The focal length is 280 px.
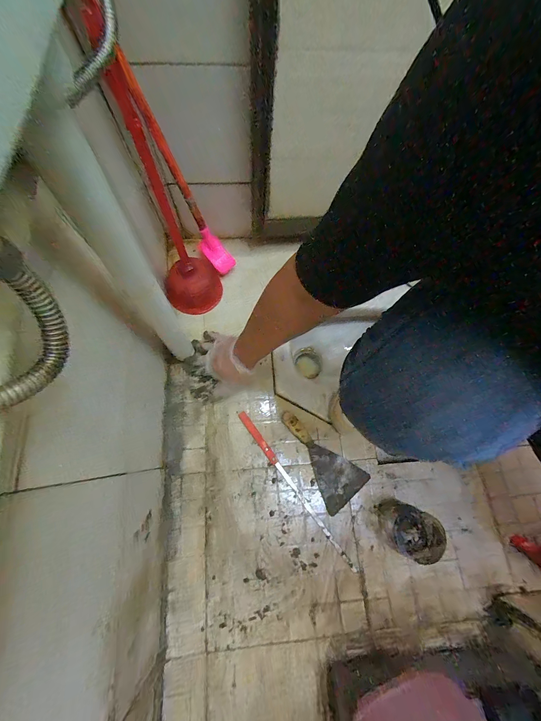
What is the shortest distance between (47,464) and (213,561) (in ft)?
1.120

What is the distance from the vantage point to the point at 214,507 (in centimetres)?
56.7

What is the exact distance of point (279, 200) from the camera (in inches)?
23.07

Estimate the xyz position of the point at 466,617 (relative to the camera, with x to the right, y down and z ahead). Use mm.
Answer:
(361, 475, 519)

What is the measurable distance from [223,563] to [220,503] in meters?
0.104

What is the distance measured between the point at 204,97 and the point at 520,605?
41.31 inches

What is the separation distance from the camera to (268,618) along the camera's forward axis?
0.512 m

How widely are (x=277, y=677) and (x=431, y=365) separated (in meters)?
0.590

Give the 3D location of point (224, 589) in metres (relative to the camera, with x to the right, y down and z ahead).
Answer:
(-0.085, 0.425, 0.522)

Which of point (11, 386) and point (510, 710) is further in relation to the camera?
point (510, 710)

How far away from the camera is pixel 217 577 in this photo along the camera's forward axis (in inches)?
20.81

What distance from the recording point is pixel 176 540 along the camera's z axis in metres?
0.538

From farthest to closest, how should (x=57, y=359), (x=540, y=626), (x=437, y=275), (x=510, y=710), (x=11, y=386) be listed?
(x=540, y=626) > (x=510, y=710) > (x=437, y=275) > (x=57, y=359) > (x=11, y=386)

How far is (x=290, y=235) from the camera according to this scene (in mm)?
686

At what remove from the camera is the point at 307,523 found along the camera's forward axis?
0.563m

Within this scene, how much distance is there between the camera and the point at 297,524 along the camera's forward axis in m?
0.562

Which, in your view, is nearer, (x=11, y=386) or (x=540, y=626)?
(x=11, y=386)

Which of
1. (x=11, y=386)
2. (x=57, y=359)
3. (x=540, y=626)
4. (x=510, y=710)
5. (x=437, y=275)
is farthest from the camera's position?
(x=540, y=626)

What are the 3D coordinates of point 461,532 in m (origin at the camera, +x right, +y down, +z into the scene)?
(0.389, 0.350, 0.574)

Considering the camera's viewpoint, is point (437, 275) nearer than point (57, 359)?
No

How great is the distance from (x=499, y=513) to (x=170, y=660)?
0.696 meters

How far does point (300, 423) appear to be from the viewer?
0.612m

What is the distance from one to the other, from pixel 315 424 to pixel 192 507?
11.98 inches
